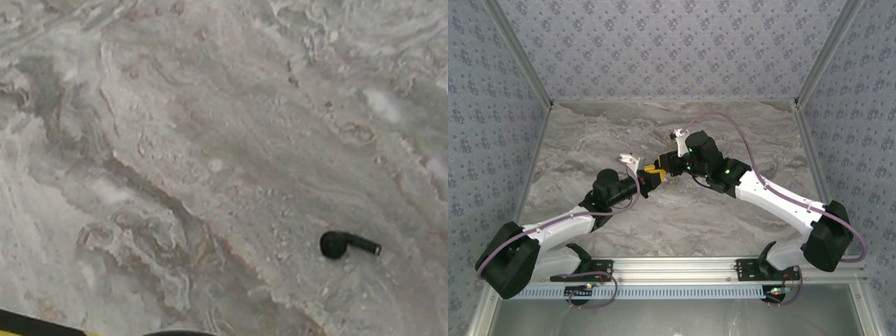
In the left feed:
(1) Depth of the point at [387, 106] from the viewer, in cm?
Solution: 39.2
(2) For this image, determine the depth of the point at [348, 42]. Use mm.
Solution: 427
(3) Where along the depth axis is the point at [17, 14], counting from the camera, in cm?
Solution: 57.2
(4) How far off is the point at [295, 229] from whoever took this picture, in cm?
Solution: 36.6
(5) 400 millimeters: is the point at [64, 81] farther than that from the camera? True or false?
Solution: True
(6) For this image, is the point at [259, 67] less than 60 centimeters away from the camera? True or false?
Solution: True
